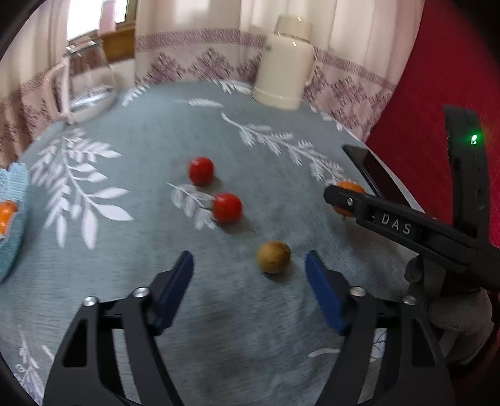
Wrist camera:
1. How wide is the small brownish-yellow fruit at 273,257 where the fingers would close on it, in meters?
0.026m
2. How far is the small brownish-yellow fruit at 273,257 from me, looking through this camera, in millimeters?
136mm, roughly.
